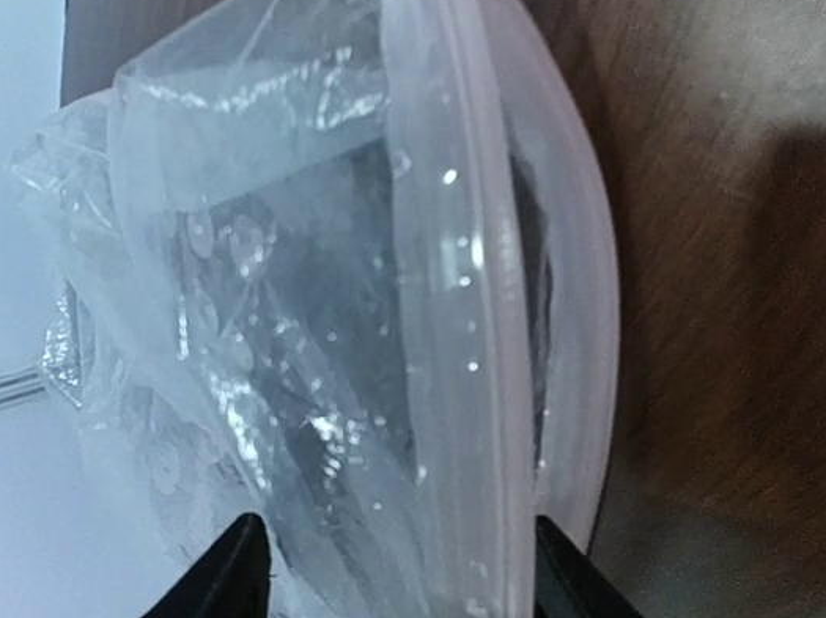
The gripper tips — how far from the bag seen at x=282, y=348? 7.9 centimeters
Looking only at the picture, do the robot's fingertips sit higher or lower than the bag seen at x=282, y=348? lower
